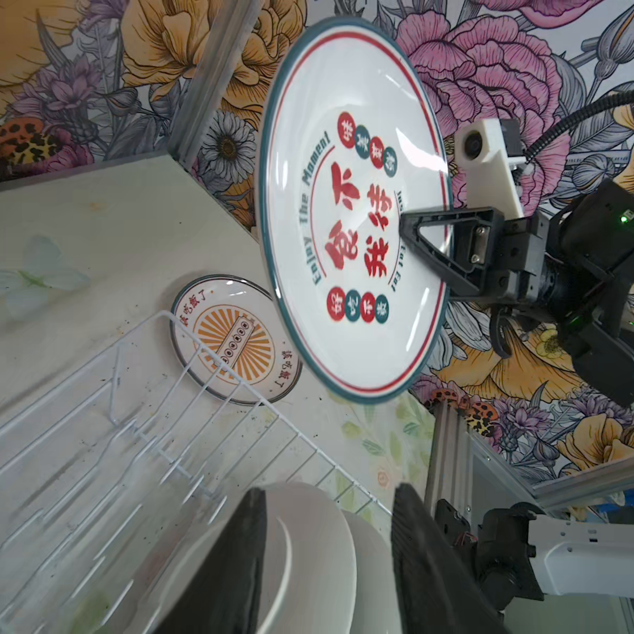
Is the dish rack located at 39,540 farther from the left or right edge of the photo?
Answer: Right
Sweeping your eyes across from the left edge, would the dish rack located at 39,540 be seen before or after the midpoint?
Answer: Before
